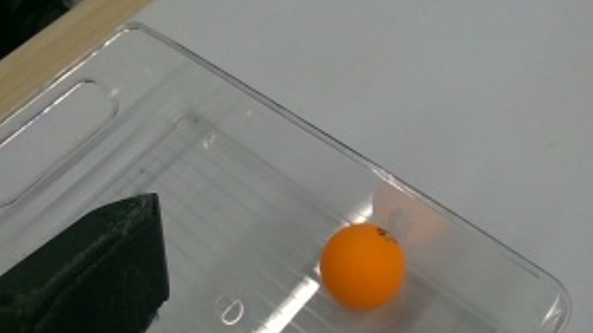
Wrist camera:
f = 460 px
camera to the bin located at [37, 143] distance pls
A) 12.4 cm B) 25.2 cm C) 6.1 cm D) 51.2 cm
B
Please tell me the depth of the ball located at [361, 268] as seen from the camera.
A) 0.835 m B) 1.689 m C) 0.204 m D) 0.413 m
C
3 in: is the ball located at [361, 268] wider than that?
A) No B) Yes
A
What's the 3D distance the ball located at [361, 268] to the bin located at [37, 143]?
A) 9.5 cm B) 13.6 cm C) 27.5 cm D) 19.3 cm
D
